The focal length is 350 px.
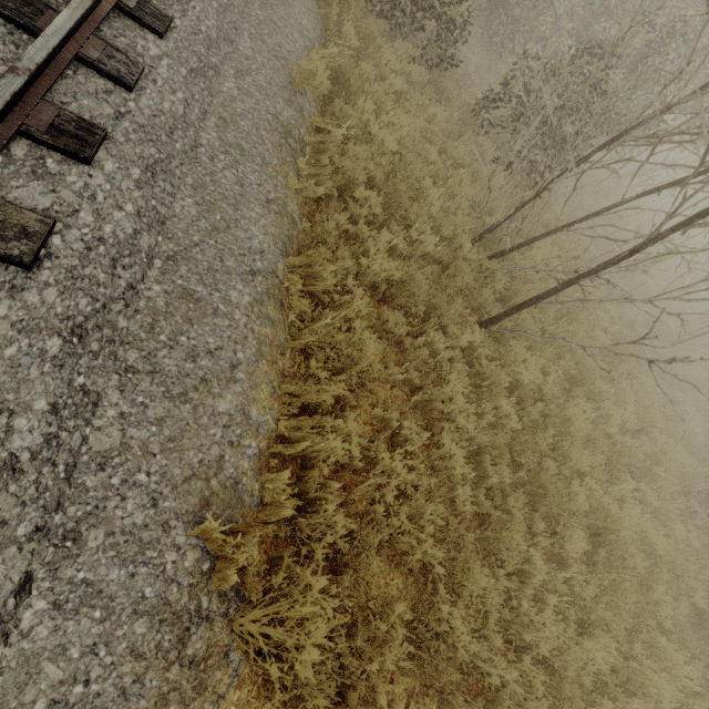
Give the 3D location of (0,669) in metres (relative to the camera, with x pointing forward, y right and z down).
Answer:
(1.63, -1.63, 1.45)

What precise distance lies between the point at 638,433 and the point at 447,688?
321 inches

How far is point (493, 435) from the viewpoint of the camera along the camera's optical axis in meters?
4.71

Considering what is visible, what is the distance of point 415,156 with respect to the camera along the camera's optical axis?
666cm

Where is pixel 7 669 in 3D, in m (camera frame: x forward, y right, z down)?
(1.64, -1.61, 1.46)

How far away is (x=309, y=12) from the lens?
20.2 ft

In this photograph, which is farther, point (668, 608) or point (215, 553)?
point (668, 608)

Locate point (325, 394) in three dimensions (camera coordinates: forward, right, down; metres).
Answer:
(3.24, -0.27, 0.37)

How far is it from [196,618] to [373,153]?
20.6ft

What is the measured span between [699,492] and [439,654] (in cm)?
917

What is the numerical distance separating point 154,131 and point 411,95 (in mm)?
7182

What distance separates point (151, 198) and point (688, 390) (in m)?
15.5

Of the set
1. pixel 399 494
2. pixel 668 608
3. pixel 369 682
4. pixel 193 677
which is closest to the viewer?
pixel 193 677

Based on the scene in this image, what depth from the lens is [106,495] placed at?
2.08m

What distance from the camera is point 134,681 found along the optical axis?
6.12 ft

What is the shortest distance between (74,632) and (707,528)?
11.9 m

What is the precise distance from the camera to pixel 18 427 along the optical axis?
187 centimetres

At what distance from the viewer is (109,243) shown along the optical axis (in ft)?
8.25

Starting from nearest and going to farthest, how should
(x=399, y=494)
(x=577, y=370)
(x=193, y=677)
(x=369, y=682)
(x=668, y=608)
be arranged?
1. (x=193, y=677)
2. (x=369, y=682)
3. (x=399, y=494)
4. (x=668, y=608)
5. (x=577, y=370)

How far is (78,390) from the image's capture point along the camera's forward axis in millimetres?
2131

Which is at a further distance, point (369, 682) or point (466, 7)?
point (466, 7)

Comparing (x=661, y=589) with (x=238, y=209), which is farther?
(x=661, y=589)

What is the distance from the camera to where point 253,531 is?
91.8 inches
